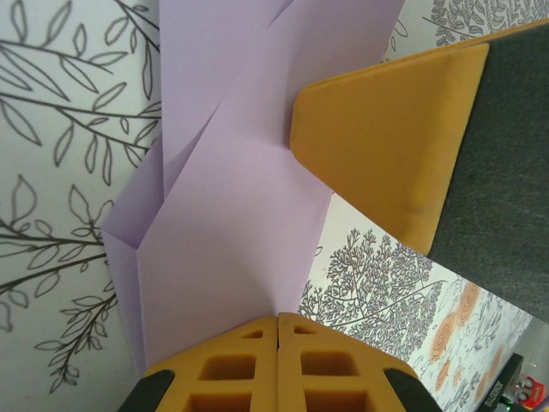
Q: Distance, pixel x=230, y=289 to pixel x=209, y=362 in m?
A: 0.016 metres
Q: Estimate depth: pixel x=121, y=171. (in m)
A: 0.059 metres
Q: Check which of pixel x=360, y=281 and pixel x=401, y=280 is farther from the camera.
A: pixel x=401, y=280
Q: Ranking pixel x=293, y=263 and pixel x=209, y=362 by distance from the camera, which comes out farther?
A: pixel x=293, y=263
